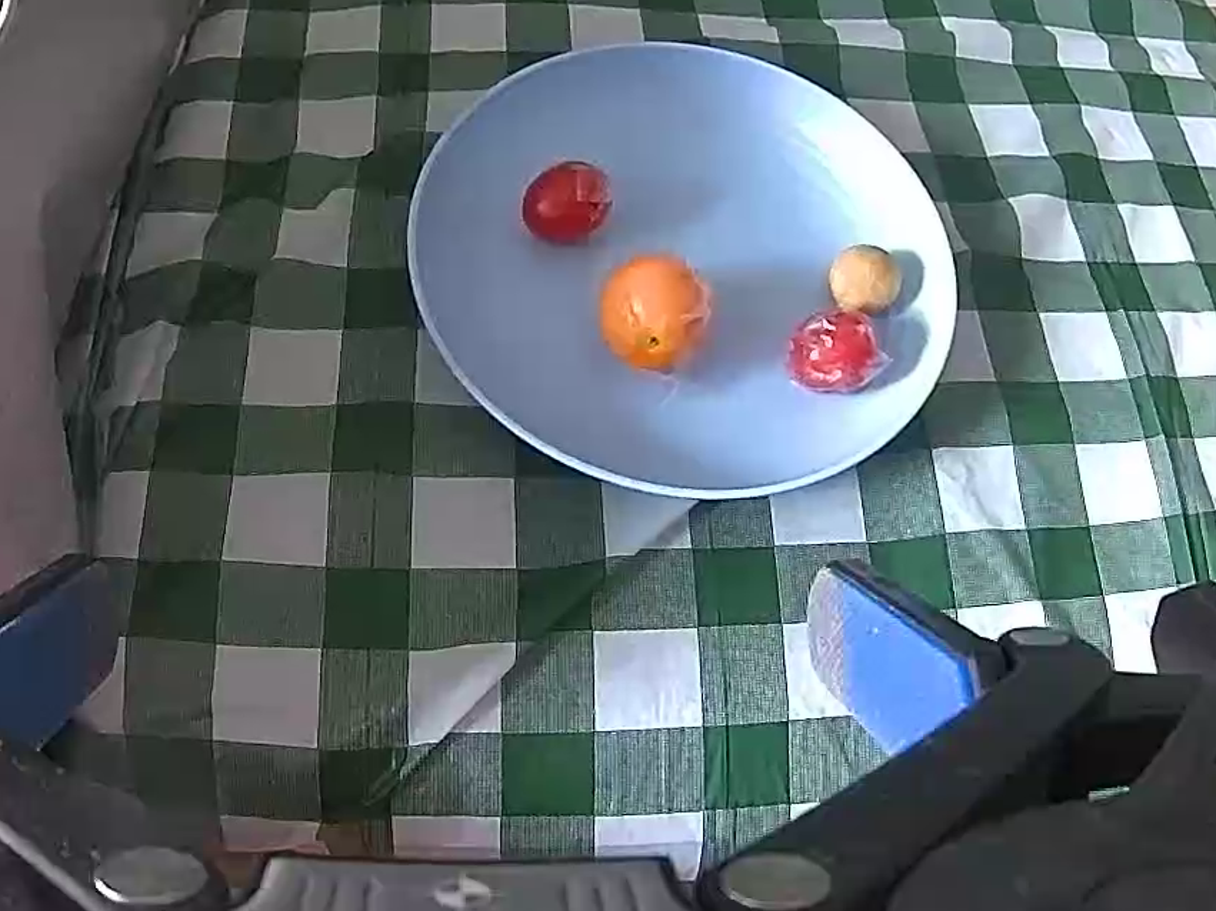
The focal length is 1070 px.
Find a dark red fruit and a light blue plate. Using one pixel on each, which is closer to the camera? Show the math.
Dark red fruit: at (566, 202), depth ≈ 37.4 cm
Light blue plate: at (730, 130), depth ≈ 41.4 cm
Compare the depths: 37.4 < 41.4
Closer: dark red fruit
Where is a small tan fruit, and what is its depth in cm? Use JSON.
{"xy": [862, 276], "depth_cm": 36.1}
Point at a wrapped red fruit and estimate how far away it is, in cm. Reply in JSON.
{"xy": [833, 351], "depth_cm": 33.9}
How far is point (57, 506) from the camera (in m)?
0.289
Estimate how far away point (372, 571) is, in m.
0.324
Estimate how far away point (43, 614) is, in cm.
11.1
